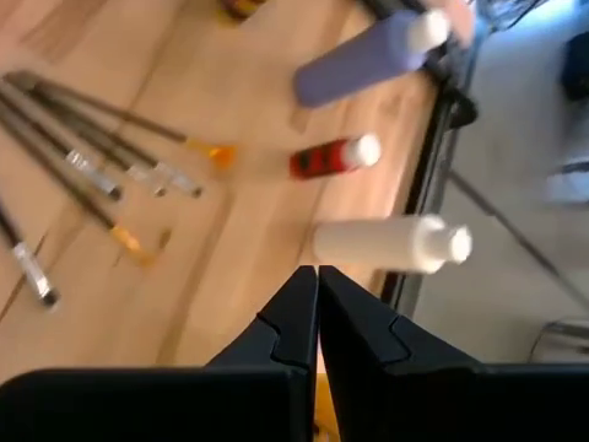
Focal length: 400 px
Query: Please report the distance between the lens and the lilac bottle at (369, 59). Round it. Tell me briefly.
Result: Around 35 cm.
Query: Let me know the depth of the red bottle at (333, 157). Round it. Tell me briefly.
Result: About 37 cm from the camera.
Query: Of the brushes at (85, 167) and point (459, 311), which is a longer way from the camera? Answer in a sentence.
Result: That would be point (459, 311).
Query: How far into the scene is the white bottle at (394, 241), counting from the camera? Round it. Tell me briefly.
Result: 35 cm.
Query: How far is point (527, 163) from where the picture was taken? Round it. Tell me briefly.
Result: Around 255 cm.
